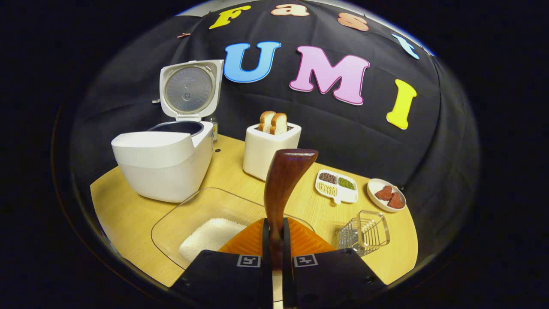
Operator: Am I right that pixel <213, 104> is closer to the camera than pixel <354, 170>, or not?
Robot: yes
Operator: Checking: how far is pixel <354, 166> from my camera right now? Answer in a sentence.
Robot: The distance between the lens and pixel <354, 166> is 26.5 inches.
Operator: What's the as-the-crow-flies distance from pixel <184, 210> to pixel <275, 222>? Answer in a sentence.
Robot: Measured point to point, pixel <184, 210> and pixel <275, 222> are 10.5 inches apart.
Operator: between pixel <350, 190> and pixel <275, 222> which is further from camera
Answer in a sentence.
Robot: Looking at pixel <350, 190> and pixel <275, 222>, the one further back is pixel <350, 190>.
